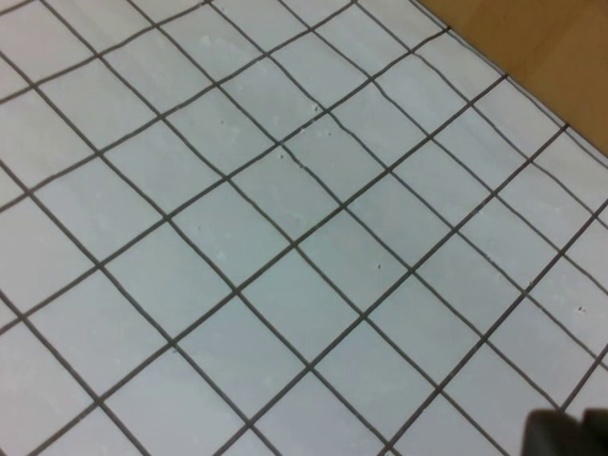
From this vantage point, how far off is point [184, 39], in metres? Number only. 0.410
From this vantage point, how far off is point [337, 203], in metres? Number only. 0.382
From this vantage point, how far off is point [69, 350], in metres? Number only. 0.302
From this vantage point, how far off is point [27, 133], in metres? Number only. 0.351
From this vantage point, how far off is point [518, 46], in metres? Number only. 0.453
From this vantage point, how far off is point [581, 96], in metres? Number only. 0.444
